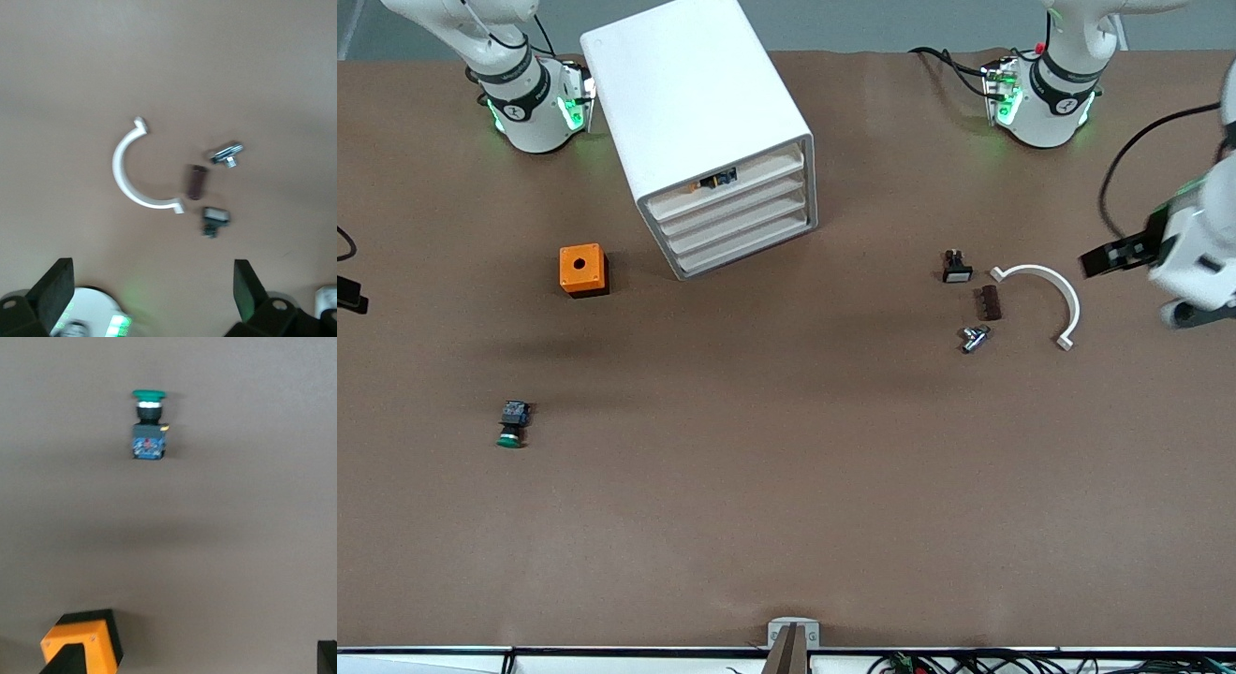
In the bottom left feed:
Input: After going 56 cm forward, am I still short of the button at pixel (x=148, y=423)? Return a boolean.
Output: False
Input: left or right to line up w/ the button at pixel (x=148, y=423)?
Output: Left, that's it.
